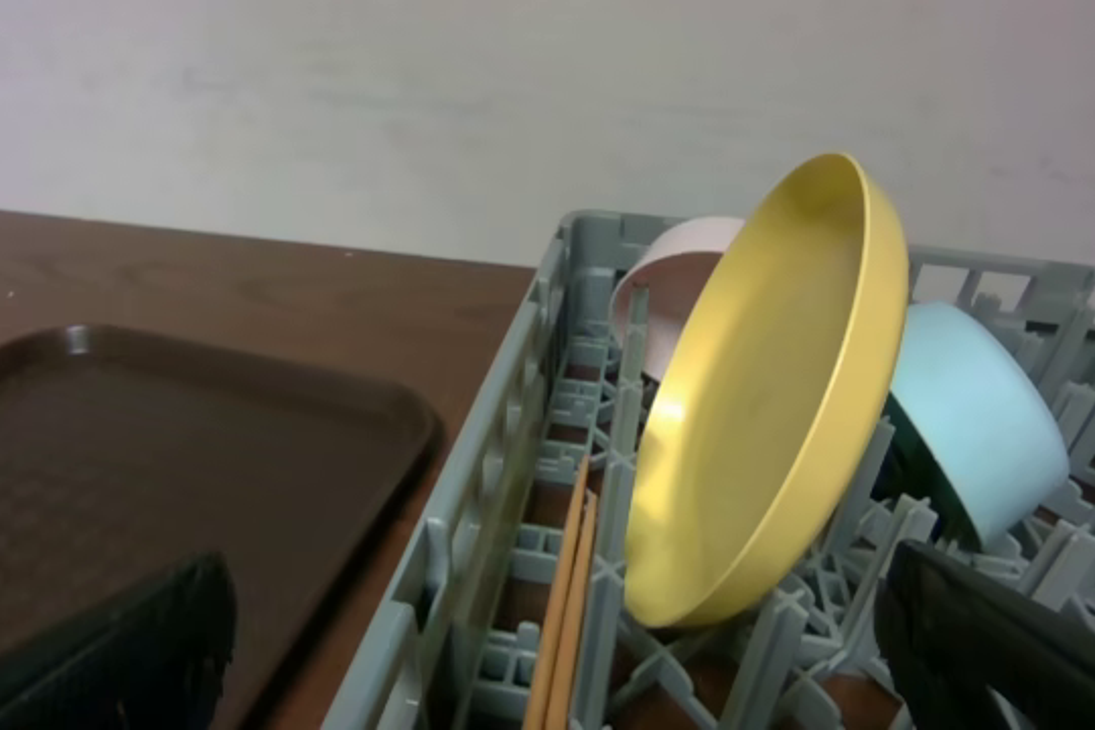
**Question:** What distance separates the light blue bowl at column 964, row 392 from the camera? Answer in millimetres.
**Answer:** 266

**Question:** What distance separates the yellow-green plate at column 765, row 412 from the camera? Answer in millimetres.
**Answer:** 269

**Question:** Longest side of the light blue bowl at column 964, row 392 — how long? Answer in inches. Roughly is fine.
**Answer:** 4

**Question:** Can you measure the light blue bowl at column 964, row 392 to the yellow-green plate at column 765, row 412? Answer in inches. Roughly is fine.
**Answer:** 3

